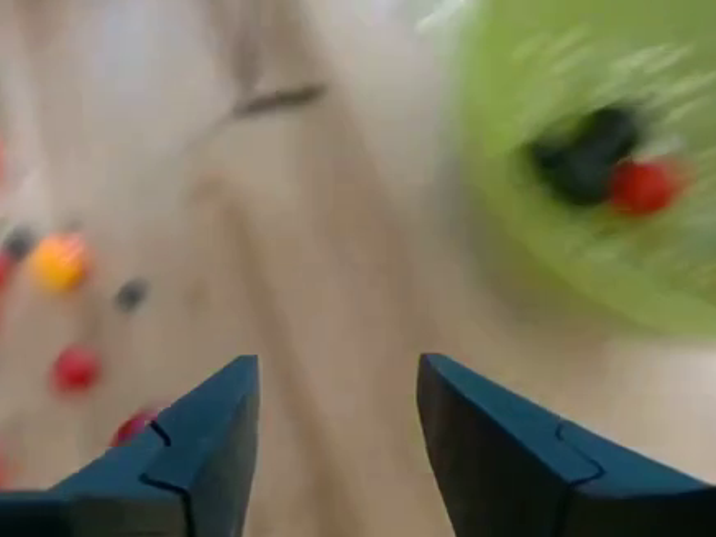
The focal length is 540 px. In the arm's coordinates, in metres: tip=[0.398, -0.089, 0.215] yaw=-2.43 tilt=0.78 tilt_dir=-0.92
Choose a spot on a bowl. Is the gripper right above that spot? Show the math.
Bowl: at (713, 247)
Going straight down, the gripper lands at: (295, 481)
Offset right in the picture ≈ 0.153 m
Offset up in the picture ≈ 0.072 m
Picture right, in the arm's axes = (cos(yaw), sin(yaw)) = (cos(-2.43), sin(-2.43)) = (-0.757, -0.653)
Picture up, in the arm's axes = (-sin(yaw), cos(yaw)) = (0.653, -0.757)
Move = offset right × picture right + offset up × picture up = 0.153 × (-0.757, -0.653) + 0.072 × (0.653, -0.757) = (-0.069, -0.154) m
Target = tip + move = (0.398, -0.089) + (-0.069, -0.154) = (0.329, -0.243) m
Length of the move = √((-0.069)² + (-0.154)²) = 0.169 m
Lined up (within 0.02 m)? 0.169 ≥ 0.02, so no
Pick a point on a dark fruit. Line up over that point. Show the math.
Dark fruit: at (583, 156)
Going straight down, the gripper lands at: (295, 481)
Offset right in the picture ≈ 0.106 m
Offset up in the picture ≈ 0.108 m
Picture right, in the arm's axes = (cos(yaw), sin(yaw)) = (cos(-2.43), sin(-2.43)) = (-0.757, -0.653)
Picture up, in the arm's axes = (-sin(yaw), cos(yaw)) = (0.653, -0.757)
Move = offset right × picture right + offset up × picture up = 0.106 × (-0.757, -0.653) + 0.108 × (0.653, -0.757) = (-0.010, -0.151) m
Target = tip + move = (0.398, -0.089) + (-0.010, -0.151) = (0.388, -0.240) m
Length of the move = √((-0.010)² + (-0.151)²) = 0.151 m
Already lined up (within 0.02 m)? 0.151 ≥ 0.02, so no
